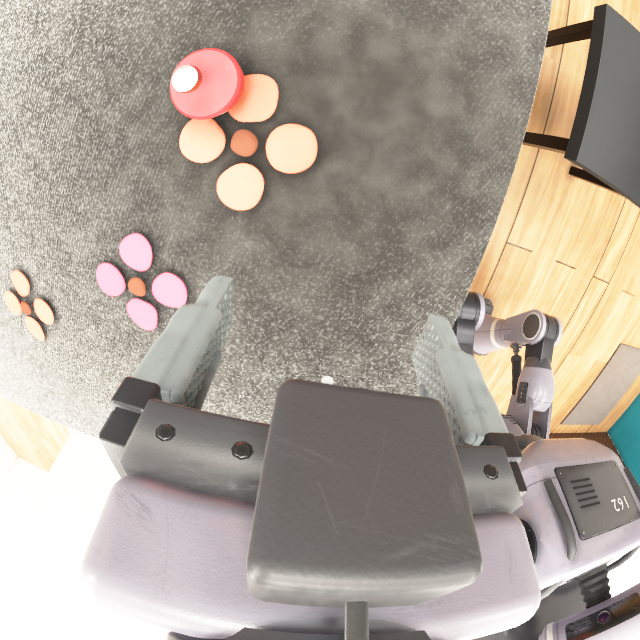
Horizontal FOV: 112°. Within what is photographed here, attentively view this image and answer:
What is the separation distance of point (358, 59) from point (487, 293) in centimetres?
117.3

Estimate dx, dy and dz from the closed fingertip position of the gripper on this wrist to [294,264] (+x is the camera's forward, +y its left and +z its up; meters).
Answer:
(0.233, 0.035, 0.067)

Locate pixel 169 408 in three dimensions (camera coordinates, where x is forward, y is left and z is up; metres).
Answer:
(0.069, 0.035, -0.021)

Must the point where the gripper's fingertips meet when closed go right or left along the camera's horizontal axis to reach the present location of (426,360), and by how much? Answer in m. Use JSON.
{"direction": "right", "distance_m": 0.046}

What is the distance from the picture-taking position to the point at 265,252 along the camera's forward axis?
1.260 ft

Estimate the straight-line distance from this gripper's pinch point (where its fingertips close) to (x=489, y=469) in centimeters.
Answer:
10.5

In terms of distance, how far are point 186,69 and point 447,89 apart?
25.7cm

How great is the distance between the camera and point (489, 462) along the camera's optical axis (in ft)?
0.233

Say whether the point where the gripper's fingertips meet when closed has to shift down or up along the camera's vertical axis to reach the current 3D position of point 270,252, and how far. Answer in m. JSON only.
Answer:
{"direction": "up", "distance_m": 0.081}

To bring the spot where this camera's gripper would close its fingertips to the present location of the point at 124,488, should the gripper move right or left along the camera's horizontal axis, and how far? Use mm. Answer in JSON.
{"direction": "left", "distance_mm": 42}

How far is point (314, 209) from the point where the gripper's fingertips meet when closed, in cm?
23.1

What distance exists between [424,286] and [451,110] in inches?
8.60

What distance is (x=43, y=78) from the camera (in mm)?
236

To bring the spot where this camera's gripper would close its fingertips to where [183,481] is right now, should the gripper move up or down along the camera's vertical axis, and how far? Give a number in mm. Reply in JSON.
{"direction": "down", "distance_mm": 32}

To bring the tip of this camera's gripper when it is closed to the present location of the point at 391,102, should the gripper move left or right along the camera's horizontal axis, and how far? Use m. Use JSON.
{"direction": "right", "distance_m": 0.070}

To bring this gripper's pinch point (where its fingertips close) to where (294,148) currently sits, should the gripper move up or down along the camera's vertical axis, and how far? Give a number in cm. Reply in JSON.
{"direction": "up", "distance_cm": 17.7}

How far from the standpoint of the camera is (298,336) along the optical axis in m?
0.452

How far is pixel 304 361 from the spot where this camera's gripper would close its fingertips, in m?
0.325

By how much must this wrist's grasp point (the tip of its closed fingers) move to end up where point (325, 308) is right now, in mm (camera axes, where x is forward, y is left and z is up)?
(267, -3, 15)

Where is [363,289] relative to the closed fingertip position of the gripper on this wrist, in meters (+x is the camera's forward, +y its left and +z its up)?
(0.249, -0.051, 0.038)
